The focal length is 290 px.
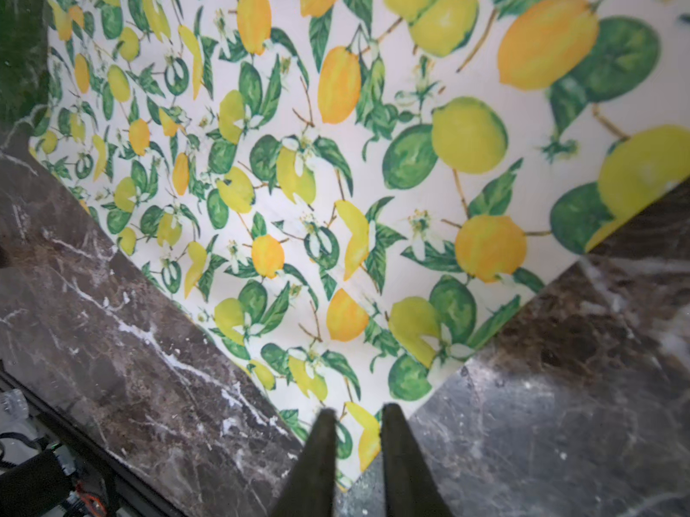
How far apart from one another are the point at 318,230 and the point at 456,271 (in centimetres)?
6.3

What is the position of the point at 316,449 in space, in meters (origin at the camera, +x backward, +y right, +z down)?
(-0.074, -0.007, 0.045)

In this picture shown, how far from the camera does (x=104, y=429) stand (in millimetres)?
340

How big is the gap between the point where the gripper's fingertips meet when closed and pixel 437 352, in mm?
43

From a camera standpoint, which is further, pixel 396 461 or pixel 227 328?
pixel 227 328

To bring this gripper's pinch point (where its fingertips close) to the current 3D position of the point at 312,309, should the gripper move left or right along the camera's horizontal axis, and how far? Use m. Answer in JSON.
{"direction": "left", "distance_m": 0.020}

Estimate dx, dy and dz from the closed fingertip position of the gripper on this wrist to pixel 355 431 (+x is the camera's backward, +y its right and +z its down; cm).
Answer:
(-5.2, 0.1, 3.2)

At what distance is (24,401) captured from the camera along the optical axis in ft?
1.568

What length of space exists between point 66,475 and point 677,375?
56.1 centimetres

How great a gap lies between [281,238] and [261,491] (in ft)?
0.579

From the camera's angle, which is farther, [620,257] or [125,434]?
[125,434]

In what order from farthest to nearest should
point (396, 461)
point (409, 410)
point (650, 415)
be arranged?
point (409, 410), point (650, 415), point (396, 461)

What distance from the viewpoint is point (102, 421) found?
0.338 m

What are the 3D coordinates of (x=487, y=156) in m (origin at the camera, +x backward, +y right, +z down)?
(-0.095, 0.048, -0.032)

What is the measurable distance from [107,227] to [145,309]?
0.066 meters

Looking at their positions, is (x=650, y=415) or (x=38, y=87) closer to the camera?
(x=650, y=415)

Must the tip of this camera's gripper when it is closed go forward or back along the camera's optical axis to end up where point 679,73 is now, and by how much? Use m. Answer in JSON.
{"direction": "back", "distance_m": 0.025}

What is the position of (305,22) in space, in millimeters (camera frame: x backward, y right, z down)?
(-118, -16, -90)

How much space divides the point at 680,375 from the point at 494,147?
0.089 m

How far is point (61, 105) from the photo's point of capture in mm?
245

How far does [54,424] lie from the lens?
1.343ft

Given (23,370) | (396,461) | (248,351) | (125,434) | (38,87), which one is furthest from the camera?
(23,370)

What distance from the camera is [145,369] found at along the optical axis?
0.864ft

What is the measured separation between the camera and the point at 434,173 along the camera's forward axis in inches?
4.12

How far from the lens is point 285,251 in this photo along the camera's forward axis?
149 mm

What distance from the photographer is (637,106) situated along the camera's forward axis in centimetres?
7.5

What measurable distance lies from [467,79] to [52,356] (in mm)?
519
